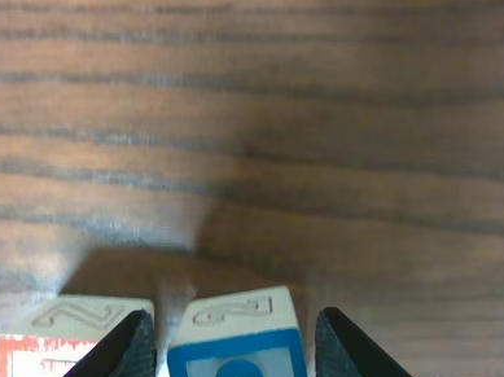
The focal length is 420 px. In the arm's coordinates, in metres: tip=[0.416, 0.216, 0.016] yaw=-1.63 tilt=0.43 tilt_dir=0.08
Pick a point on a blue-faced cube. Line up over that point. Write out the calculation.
Blue-faced cube: at (235, 356)
Spot straight below the gripper: (228, 343)
Gap right in the picture ≈ 0.001 m
Gap up in the picture ≈ 0.000 m
Picture right, in the arm's axes = (cos(yaw), sin(yaw)) = (cos(-1.63), sin(-1.63)) = (-0.059, -0.998)
Picture up, in the arm's axes = (-sin(yaw), cos(yaw)) = (0.998, -0.059)
Move = gap right × picture right + gap up × picture up = 0.001 × (-0.059, -0.998) + 0.000 × (0.998, -0.059) = (0.000, -0.001) m
New position = tip + move = (0.416, 0.216) + (0.000, -0.001) = (0.416, 0.215) m
Distance to move = √(0.000² + (-0.001)²) = 0.001 m
Lined up already (within 0.02 m)? 0.001 < 0.02, so yes
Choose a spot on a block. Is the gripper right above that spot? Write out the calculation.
Block: at (39, 350)
Spot straight below the gripper: (228, 343)
Gap right in the picture ≈ -0.042 m
Gap up in the picture ≈ 0.000 m
Picture right, in the arm's axes = (cos(yaw), sin(yaw)) = (cos(-1.63), sin(-1.63)) = (-0.059, -0.998)
Picture up, in the arm's axes = (-sin(yaw), cos(yaw)) = (0.998, -0.059)
Move = gap right × picture right + gap up × picture up = -0.042 × (-0.059, -0.998) + 0.000 × (0.998, -0.059) = (0.002, 0.042) m
New position = tip + move = (0.416, 0.216) + (0.002, 0.042) = (0.418, 0.258) m
Distance to move = √(0.002² + 0.042²) = 0.042 m
Lined up (within 0.02 m)? 0.042 ≥ 0.02, so no
